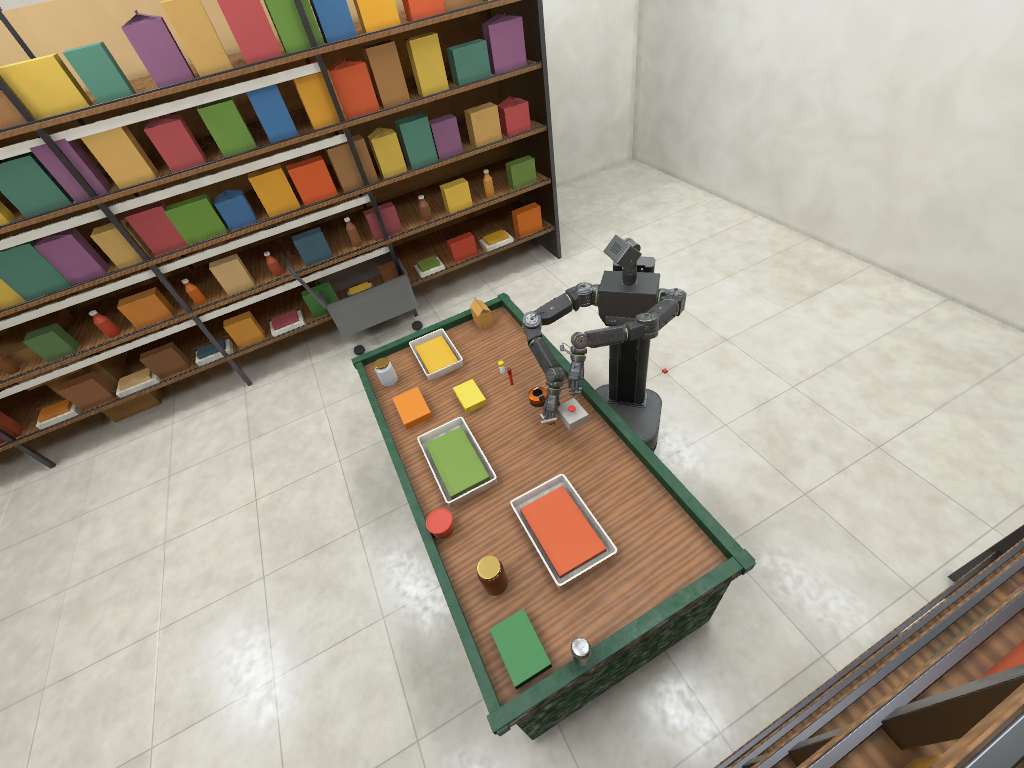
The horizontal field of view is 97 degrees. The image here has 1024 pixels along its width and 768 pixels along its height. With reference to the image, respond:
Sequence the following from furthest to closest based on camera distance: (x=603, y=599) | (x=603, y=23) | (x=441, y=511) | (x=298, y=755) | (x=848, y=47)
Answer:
(x=603, y=23), (x=848, y=47), (x=298, y=755), (x=441, y=511), (x=603, y=599)

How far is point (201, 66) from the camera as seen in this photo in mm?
2643

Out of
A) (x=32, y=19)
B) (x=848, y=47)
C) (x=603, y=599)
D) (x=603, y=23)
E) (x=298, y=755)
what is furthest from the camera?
(x=603, y=23)

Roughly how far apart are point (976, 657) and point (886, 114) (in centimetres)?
413.0

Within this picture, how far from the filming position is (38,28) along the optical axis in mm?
2763

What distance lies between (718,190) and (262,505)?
5310mm

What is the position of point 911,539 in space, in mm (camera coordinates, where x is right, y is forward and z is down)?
(2077, 2355, 808)

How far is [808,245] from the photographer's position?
4.19 metres

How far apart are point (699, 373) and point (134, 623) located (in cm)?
394.4

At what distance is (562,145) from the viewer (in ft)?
17.97

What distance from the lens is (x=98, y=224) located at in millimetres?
3454

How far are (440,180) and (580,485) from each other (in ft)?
11.74

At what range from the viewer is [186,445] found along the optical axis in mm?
3594

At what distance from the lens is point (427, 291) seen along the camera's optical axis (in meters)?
4.59

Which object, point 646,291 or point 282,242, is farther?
point 282,242

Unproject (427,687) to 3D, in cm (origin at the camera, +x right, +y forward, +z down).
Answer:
(-41.4, 221.8, 148.6)

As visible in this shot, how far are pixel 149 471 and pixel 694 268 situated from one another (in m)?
4.85

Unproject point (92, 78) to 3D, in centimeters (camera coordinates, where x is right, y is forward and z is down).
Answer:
(-230.4, 248.7, -167.8)

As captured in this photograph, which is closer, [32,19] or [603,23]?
[32,19]

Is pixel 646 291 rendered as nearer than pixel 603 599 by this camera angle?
No

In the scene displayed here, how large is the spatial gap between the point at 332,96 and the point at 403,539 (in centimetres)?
290.4

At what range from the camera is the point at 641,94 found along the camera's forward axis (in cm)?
540.3

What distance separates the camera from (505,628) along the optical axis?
1.61 meters
